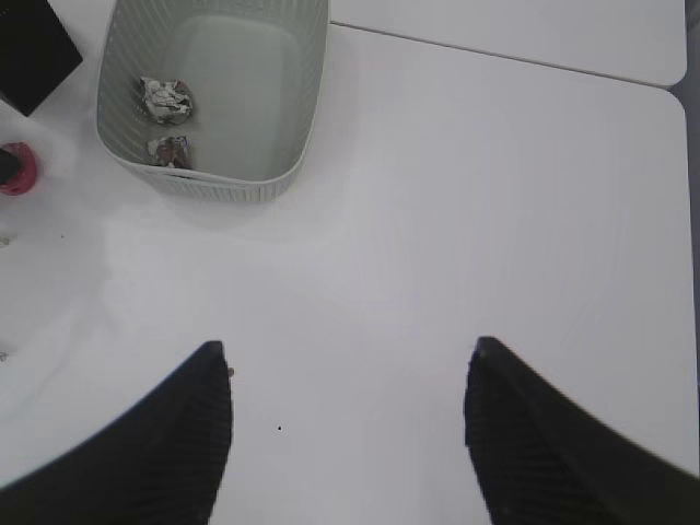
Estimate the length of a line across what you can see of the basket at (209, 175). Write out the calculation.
Real size ≈ 16.3 cm
Edges: (96, 101), (316, 101)
Size in pixels = 316 - 96 = 220 px
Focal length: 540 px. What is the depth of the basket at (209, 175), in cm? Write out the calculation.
Depth = focal length × real size / size in pixels = 540 × 16.3 / 220 = 40.0 cm
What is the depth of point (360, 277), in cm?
46.4
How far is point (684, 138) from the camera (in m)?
0.542
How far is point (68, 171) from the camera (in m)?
0.455
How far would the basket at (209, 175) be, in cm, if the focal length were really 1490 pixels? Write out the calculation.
Depth = focal length × real size / size in pixels = 1490 × 16.3 / 220 = 110.4 cm
